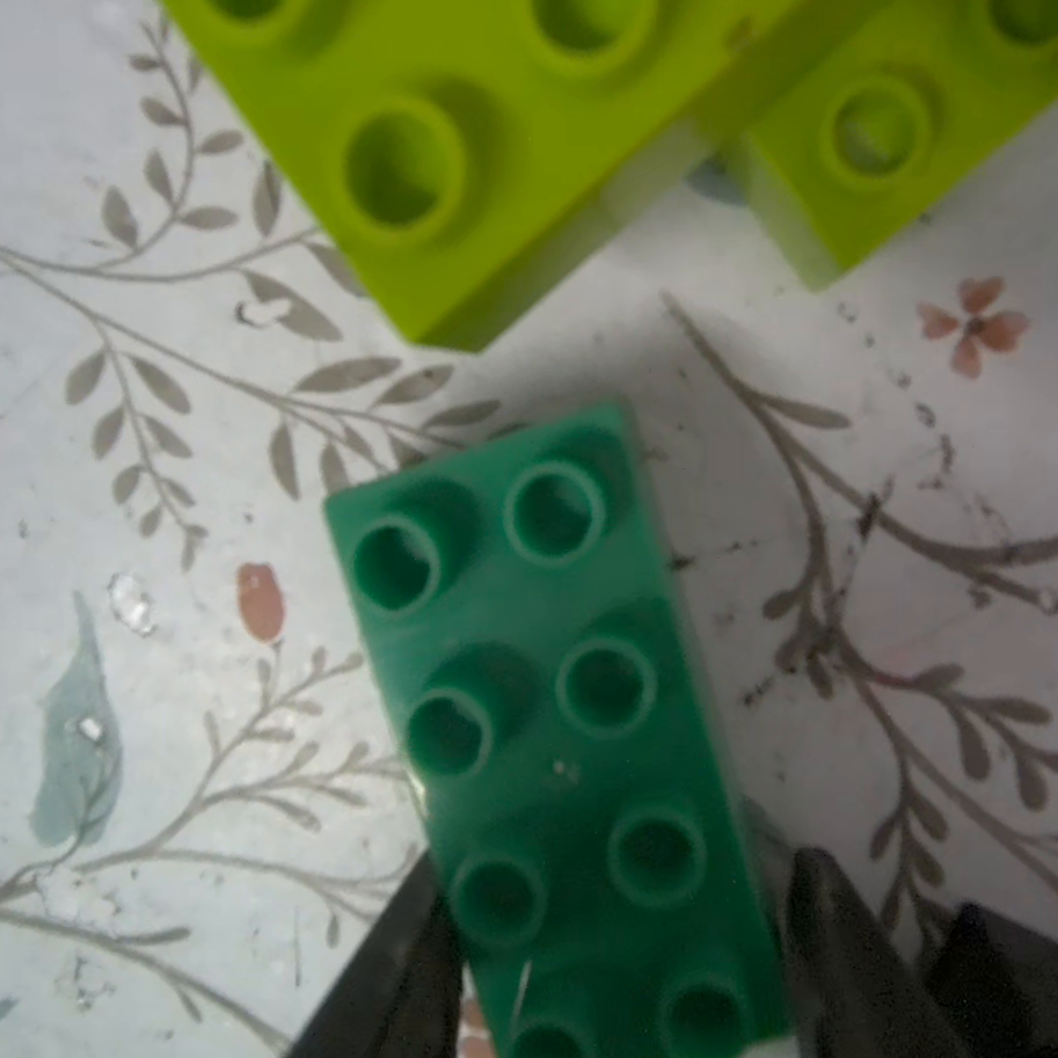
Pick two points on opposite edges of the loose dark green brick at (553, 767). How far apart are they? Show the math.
True size ≈ 3.0 cm
Edge pixels: (423, 807), (707, 722)
Apparent size = √((707 - 423)² + (807 - 722)²) = 296 px
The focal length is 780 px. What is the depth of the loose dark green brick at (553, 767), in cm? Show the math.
Depth = focal length · true size / apparent size = 780 · 3.0 / 296 = 7.9 cm
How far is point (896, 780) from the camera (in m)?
0.096
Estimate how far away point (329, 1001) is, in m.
0.070
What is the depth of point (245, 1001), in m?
0.105
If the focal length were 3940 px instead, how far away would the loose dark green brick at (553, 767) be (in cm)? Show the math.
Depth = focal length · true size / apparent size = 3940 · 3.0 / 296 = 39.9 cm
